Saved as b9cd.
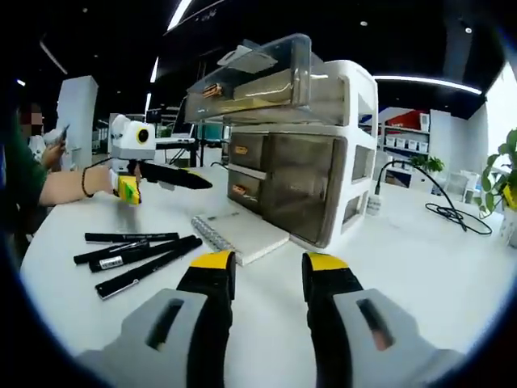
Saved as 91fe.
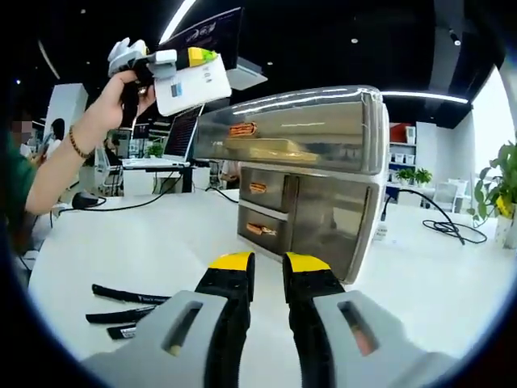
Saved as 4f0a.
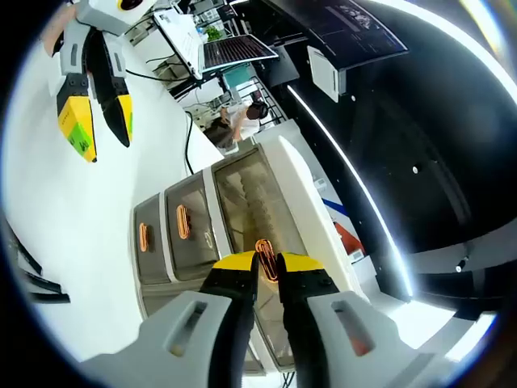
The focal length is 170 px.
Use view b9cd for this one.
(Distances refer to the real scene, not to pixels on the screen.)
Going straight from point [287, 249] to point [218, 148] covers 87 inches.
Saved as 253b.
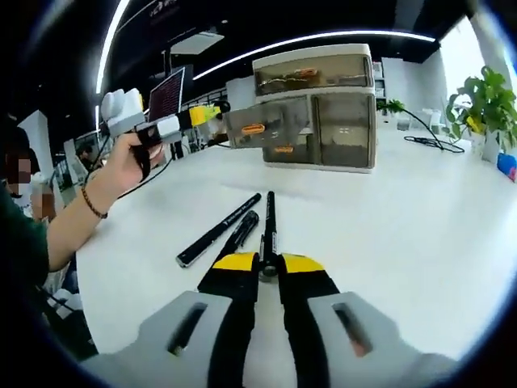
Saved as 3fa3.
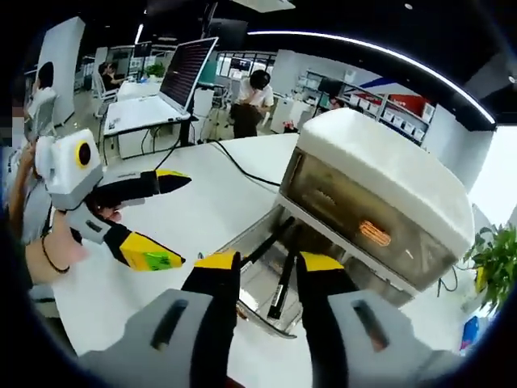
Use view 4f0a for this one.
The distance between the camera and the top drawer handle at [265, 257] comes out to 5 inches.
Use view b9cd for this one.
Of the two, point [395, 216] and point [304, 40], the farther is point [395, 216].
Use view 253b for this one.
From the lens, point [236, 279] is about 3 inches away.
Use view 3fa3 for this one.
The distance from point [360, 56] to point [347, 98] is 57 inches.
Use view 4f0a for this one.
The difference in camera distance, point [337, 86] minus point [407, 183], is 19 inches.
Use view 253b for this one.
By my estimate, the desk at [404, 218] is 6 inches from the camera.
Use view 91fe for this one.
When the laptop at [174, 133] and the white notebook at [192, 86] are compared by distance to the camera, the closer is the white notebook.
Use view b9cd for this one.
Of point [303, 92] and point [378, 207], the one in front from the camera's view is point [303, 92].
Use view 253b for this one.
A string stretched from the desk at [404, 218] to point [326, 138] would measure 8 inches.
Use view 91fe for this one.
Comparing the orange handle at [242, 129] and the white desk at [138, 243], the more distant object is the white desk.
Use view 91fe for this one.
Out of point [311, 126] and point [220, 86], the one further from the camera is point [220, 86].
